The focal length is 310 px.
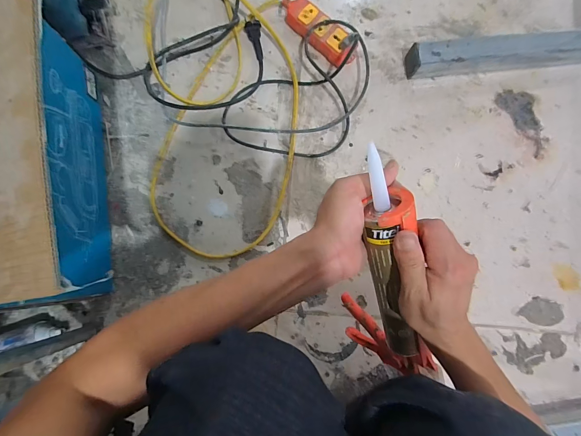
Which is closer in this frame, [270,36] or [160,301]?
[160,301]

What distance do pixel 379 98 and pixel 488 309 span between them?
0.491 meters

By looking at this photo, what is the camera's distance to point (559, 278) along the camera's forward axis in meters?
0.647

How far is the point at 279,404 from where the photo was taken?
0.573 ft

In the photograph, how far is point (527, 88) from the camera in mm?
717

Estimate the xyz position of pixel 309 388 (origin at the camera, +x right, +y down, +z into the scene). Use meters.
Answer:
(0.012, 0.107, 0.191)

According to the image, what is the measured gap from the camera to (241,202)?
2.058 ft

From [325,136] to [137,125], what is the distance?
0.379m

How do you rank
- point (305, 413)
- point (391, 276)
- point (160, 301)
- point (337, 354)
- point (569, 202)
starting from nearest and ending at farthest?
point (305, 413)
point (160, 301)
point (391, 276)
point (337, 354)
point (569, 202)

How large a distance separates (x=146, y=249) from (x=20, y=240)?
0.301 metres

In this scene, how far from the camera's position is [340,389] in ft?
1.915

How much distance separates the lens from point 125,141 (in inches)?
24.90

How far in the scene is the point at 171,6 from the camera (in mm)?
689

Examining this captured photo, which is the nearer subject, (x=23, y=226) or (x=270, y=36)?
(x=23, y=226)

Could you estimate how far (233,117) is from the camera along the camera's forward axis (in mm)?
649

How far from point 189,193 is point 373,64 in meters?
0.472

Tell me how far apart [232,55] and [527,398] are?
91.5 cm

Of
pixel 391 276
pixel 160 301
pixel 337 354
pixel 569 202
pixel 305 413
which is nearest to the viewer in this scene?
pixel 305 413

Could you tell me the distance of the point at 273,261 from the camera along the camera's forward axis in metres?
0.289

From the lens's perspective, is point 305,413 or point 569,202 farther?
point 569,202

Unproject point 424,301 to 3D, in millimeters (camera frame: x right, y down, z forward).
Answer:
(123, 78, 284)

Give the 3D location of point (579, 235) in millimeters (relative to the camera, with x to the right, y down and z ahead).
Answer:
(616, 39, 661)
